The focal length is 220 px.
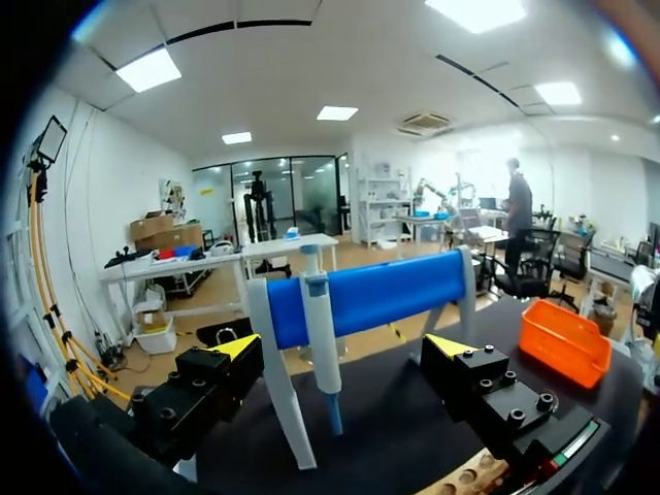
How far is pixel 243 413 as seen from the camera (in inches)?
11.70

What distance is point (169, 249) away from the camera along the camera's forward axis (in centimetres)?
224.6

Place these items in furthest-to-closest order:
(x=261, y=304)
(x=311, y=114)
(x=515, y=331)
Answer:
(x=311, y=114), (x=515, y=331), (x=261, y=304)

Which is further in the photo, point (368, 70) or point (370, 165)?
point (370, 165)

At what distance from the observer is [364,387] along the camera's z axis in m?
0.372

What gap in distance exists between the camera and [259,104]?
2.486 m

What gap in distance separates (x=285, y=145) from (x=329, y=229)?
2.649m

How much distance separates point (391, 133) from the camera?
439.9cm

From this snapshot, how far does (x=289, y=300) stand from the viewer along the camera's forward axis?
0.208 m

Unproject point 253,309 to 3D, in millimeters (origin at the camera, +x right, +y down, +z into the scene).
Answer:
(-83, 49, 192)

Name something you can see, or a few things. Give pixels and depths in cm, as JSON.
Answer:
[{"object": "pipette", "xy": [321, 341], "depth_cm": 18.7}]

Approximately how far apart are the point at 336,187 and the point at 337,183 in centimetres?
12.1

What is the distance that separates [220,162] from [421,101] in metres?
4.893

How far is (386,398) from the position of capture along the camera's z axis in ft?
1.111

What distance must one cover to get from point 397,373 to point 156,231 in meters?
3.310

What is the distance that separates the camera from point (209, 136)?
324.1 centimetres

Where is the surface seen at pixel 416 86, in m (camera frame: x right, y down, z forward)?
(0.986, -2.263, 2.088)
